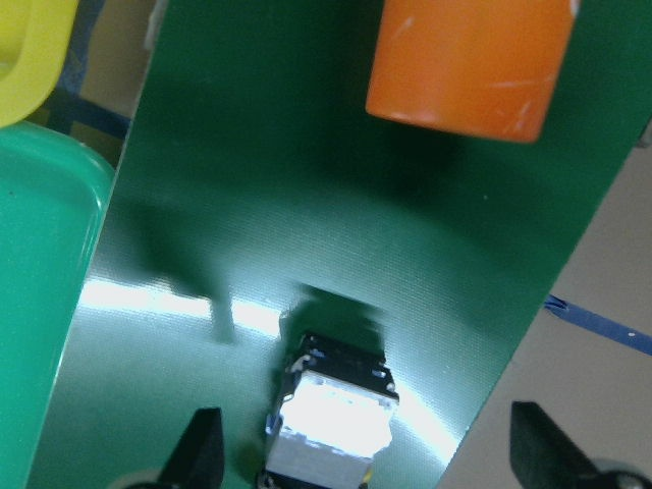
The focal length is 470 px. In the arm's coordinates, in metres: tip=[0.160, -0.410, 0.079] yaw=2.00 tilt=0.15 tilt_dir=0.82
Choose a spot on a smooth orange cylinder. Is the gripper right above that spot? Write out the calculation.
Smooth orange cylinder: at (465, 66)
Spot straight below the gripper: (362, 415)
Offset right in the image ~ 0.017 m
Offset up in the image ~ 0.107 m
Image right, in the arm's axes = (cos(yaw), sin(yaw)) = (cos(2.00), sin(2.00)) = (-0.416, 0.909)
Image up, in the arm's axes = (-sin(yaw), cos(yaw)) = (-0.909, -0.416)
Move = offset right * image right + offset up * image up = 0.017 * (-0.416, 0.909) + 0.107 * (-0.909, -0.416) = (-0.104, -0.029) m
New position = tip + move = (0.160, -0.410) + (-0.104, -0.029) = (0.056, -0.439) m
Length of the move = sqrt((-0.104)**2 + (-0.029)**2) = 0.108 m
Lined up (within 0.02 m)? 0.108 >= 0.02, so no
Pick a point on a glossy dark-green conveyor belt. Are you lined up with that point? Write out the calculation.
Glossy dark-green conveyor belt: at (275, 211)
Spot straight below the gripper: (362, 415)
Offset right in the image ~ -0.026 m
Offset up in the image ~ 0.068 m
Image right, in the arm's axes = (cos(yaw), sin(yaw)) = (cos(2.00), sin(2.00)) = (-0.416, 0.909)
Image up, in the arm's axes = (-sin(yaw), cos(yaw)) = (-0.909, -0.416)
Move = offset right * image right + offset up * image up = -0.026 * (-0.416, 0.909) + 0.068 * (-0.909, -0.416) = (-0.051, -0.052) m
New position = tip + move = (0.160, -0.410) + (-0.051, -0.052) = (0.109, -0.462) m
Length of the move = sqrt((-0.051)**2 + (-0.052)**2) = 0.073 m
Lined up (within 0.02 m)? 0.073 >= 0.02, so no
